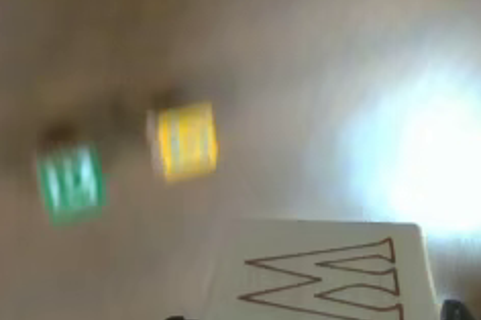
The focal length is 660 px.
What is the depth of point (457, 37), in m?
0.47
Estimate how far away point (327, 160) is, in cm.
44.6
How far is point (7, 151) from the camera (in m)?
0.36
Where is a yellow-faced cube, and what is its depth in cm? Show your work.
Pixel: (182, 129)
Endpoints: (180, 108), (189, 175)
Apparent size = √((189 − 180)² + (175 − 108)²) = 68 px
Real size ≈ 3.8 cm
Distance from the camera = focal length × real size / apparent size = 660 × 3.8 / 68 = 36.9 cm
